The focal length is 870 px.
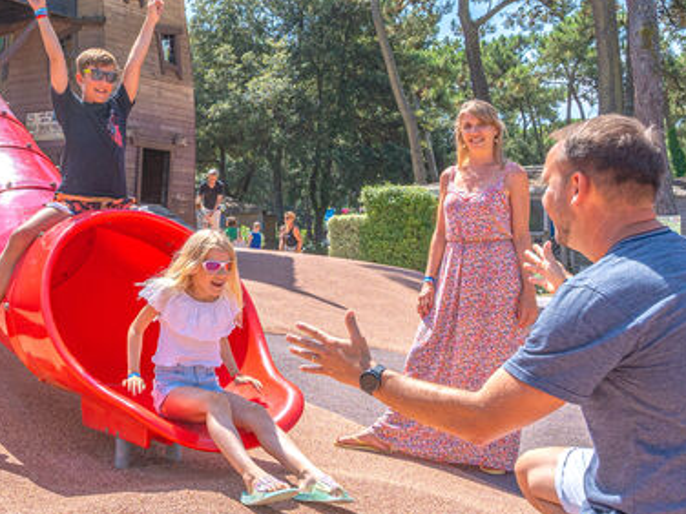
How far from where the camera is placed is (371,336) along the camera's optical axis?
10.4 m

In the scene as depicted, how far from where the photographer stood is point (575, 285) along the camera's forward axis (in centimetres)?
226

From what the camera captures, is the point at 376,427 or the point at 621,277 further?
the point at 376,427

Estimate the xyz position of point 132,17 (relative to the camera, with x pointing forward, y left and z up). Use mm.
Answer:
(18713, 4677, 5387)

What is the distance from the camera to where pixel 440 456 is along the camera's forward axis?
509 cm

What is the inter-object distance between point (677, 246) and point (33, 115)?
1675cm

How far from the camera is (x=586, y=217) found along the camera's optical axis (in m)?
2.39

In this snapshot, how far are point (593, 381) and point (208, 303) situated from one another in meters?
2.30

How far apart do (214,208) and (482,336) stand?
38.5 ft

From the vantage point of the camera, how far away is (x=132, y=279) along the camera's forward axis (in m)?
5.63

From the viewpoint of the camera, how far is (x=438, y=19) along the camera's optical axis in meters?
35.8

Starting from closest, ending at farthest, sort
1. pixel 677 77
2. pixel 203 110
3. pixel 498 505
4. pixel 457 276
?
pixel 498 505 → pixel 457 276 → pixel 203 110 → pixel 677 77

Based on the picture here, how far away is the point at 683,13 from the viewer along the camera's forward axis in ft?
104

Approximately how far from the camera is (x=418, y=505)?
3.90 m

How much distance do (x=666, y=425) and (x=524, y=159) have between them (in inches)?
2012

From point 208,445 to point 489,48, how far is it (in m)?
46.5

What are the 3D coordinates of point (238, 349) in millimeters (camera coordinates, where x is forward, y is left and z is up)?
(4975, 609, -516)

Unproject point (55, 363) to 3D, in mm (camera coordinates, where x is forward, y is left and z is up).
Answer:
(4306, 1465, -554)

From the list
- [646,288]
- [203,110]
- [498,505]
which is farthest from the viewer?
[203,110]

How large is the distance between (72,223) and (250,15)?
102 ft

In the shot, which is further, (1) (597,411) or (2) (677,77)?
(2) (677,77)

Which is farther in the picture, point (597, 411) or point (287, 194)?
point (287, 194)

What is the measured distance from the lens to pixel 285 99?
32567mm
